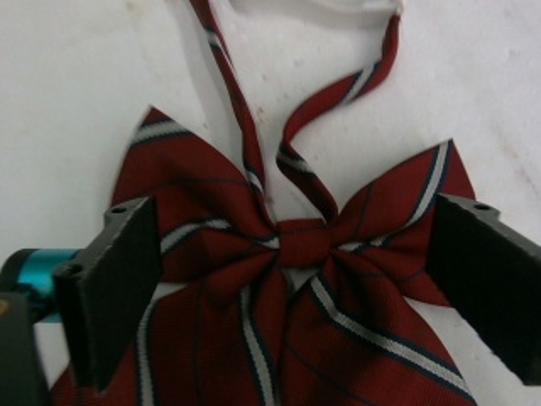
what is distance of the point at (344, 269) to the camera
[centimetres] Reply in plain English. 11.8 cm.
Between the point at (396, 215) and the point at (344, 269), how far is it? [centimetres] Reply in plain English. Straight line: 2.4 cm.
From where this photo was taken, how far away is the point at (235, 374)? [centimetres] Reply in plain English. Depth: 11.0 cm.
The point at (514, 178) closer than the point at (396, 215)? no
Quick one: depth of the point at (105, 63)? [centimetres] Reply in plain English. Close to 14.3 cm.
